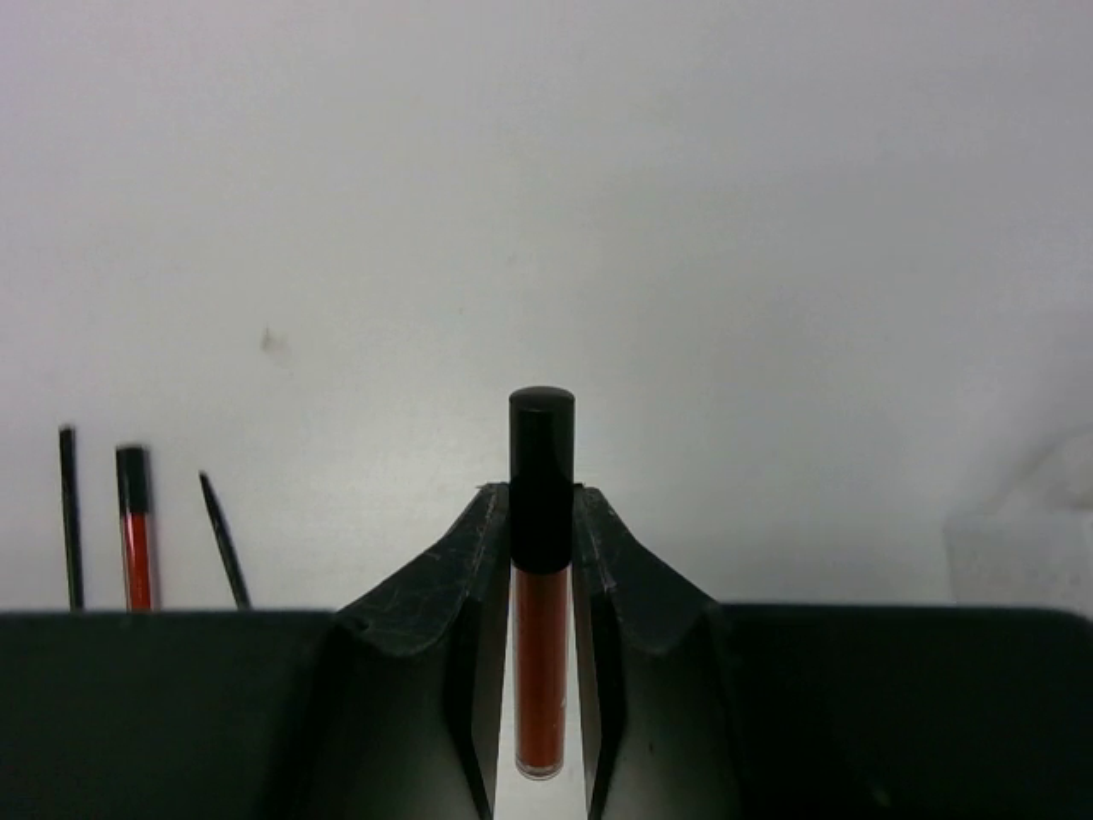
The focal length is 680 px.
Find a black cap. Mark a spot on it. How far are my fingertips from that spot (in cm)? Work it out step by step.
Where the fingertips would meet: pixel (540, 501), depth ≈ 14.9 cm
Black cap: pixel (540, 410), depth ≈ 13.0 cm
Forward = object depth − fingertip depth = 13.0 − 14.9 = -1.9 cm
Right of the fingertips ≈ 0.0 cm
Down from the fingertips ≈ -2.0 cm
Distance = √(forward² + right² + down²) = √((-1.9)² + 0.0² + (-2.0)²) = 2.8 cm
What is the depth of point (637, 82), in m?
0.38
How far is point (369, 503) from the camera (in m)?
0.35
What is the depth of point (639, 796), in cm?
6.3
